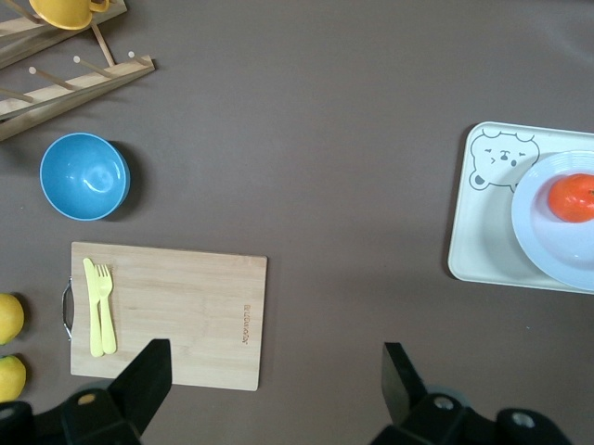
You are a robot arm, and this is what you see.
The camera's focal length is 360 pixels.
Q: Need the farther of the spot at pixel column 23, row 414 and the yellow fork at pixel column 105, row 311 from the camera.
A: yellow fork at pixel column 105, row 311
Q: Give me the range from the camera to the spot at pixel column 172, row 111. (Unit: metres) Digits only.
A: 0.588
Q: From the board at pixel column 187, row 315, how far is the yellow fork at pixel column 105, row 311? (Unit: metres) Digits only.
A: 0.139
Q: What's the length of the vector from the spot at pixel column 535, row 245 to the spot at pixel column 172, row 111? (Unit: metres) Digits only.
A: 0.646
